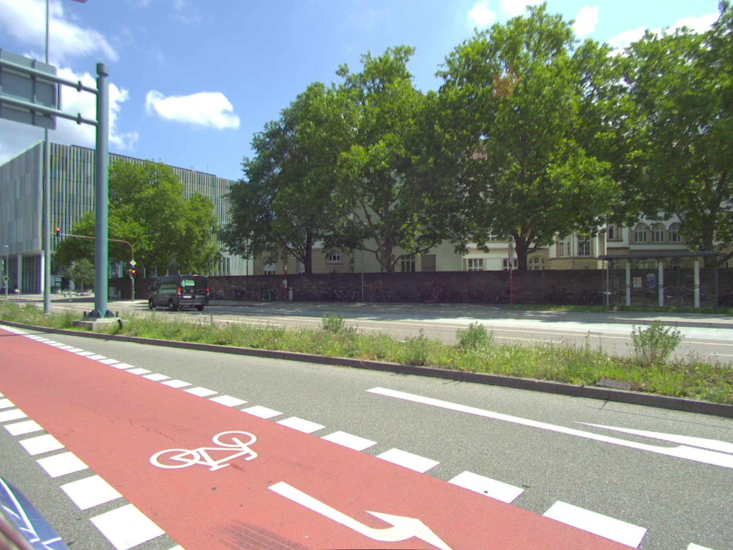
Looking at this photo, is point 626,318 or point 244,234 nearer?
point 626,318

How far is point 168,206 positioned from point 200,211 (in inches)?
260

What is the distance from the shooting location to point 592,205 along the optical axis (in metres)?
24.0

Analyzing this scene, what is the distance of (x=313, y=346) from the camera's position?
8817mm

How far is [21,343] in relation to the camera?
37.9 ft

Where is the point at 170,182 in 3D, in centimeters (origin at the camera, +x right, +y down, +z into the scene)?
(-2333, -1074, 5502)

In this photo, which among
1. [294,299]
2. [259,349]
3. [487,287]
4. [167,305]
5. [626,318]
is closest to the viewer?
[259,349]

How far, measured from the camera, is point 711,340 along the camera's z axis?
496 inches

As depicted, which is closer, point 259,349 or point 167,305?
point 259,349

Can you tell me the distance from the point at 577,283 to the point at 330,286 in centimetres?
1821

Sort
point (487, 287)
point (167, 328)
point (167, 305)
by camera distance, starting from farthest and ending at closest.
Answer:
1. point (487, 287)
2. point (167, 305)
3. point (167, 328)

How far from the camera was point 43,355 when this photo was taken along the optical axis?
31.3 feet

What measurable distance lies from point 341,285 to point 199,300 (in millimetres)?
11556

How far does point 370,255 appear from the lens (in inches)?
1767

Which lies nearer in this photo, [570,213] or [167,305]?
[570,213]

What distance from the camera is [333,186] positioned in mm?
28862

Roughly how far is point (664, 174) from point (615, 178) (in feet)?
14.5

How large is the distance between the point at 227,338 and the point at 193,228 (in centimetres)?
4593

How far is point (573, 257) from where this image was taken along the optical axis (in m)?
54.2

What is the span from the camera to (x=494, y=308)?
26.1 m

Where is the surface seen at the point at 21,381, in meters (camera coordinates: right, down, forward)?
(-5.17, 1.55, 6.98)

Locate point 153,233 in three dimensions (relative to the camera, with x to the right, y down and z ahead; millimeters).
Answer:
(-23083, -4434, 50159)

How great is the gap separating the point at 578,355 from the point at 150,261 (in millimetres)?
55053
